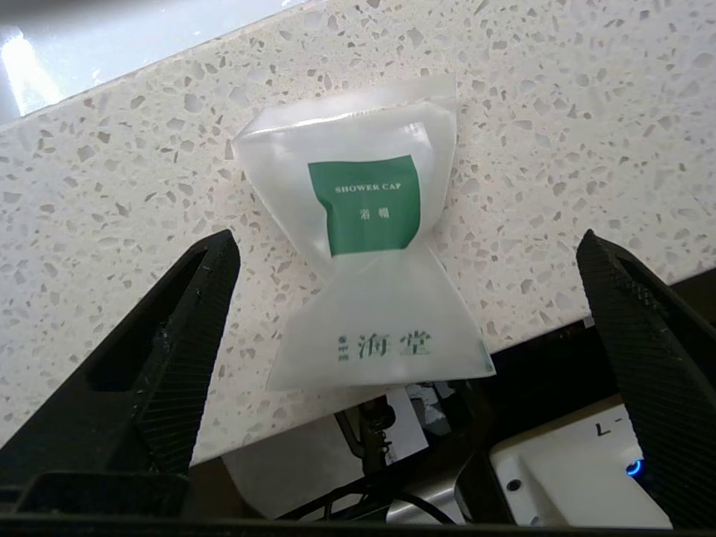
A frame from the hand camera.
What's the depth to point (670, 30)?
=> Depth: 14.9 cm.
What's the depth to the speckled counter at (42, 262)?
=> Depth: 15.9 cm.
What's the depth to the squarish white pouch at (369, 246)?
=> Depth: 12.2 cm.
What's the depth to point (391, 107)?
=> Depth: 14.4 cm.
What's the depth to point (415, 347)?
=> Depth: 13.2 cm.
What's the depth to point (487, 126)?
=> Depth: 15.4 cm.
